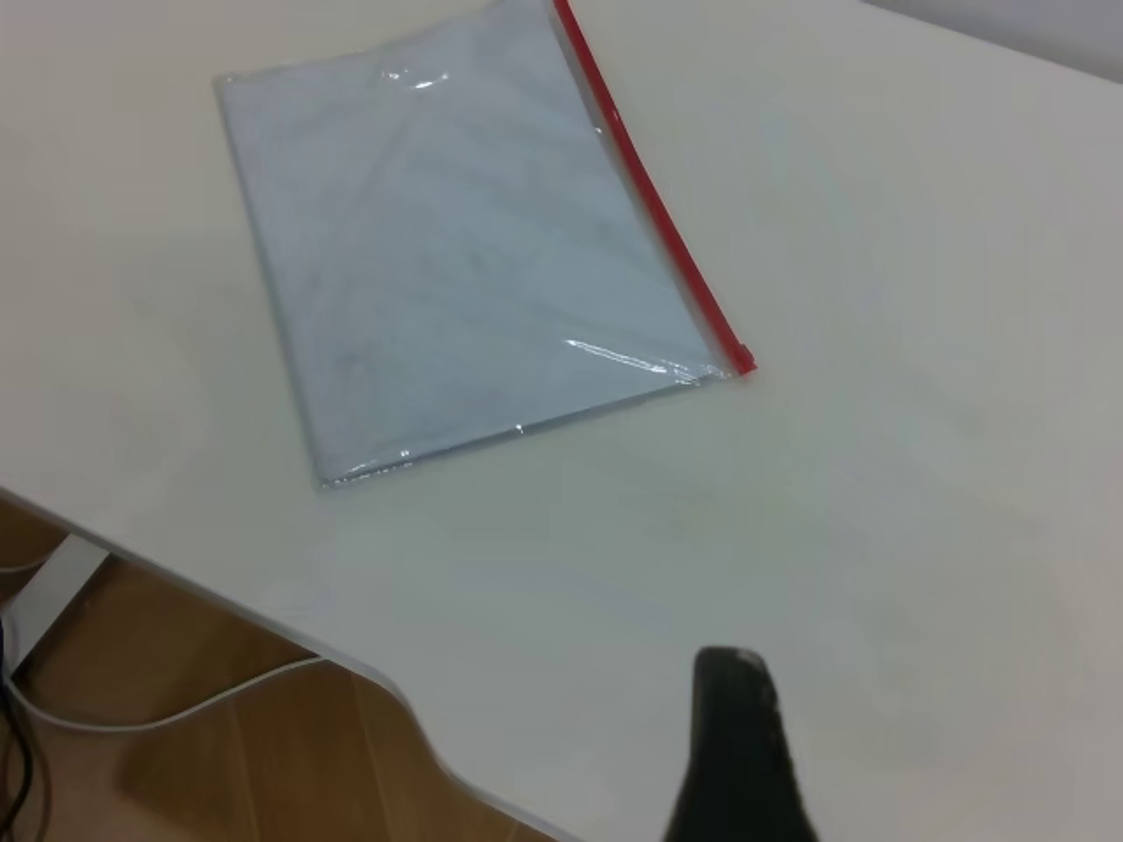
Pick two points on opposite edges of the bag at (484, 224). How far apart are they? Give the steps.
True size ≈ 23.1 cm
Opposite edges: (267, 283), (650, 179)
Apparent size = √((650 - 267)² + (283 - 179)²) = 397 px
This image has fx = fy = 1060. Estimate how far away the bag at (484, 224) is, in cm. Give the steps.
Depth = focal length × true size / apparent size = 1060 × 23.1 / 397 = 61.7 cm
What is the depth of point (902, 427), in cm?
55.3
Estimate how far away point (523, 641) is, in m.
0.486
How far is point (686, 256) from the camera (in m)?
0.609
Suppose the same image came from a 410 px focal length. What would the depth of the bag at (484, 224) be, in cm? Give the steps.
Depth = focal length × true size / apparent size = 410 × 23.1 / 397 = 23.9 cm
